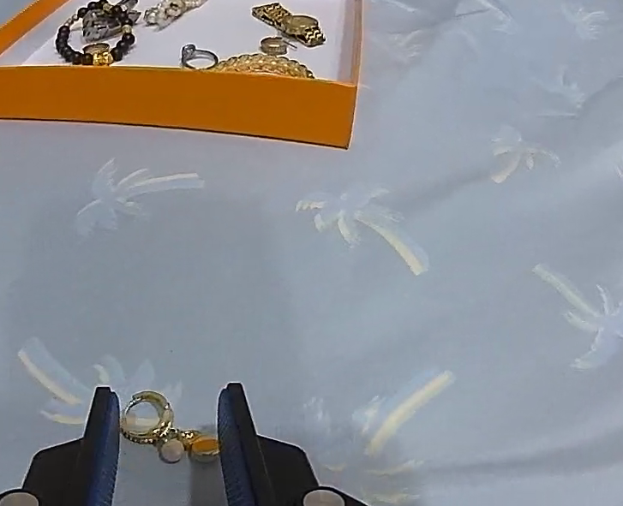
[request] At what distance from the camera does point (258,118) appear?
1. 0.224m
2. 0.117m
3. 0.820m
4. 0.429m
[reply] 1
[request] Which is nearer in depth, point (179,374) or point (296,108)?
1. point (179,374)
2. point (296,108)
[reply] 1
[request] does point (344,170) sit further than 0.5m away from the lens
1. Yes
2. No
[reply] 2
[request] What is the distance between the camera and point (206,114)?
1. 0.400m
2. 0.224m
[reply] 2
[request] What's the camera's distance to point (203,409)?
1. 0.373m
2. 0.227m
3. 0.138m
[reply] 3
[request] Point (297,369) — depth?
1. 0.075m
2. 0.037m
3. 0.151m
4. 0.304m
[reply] 3
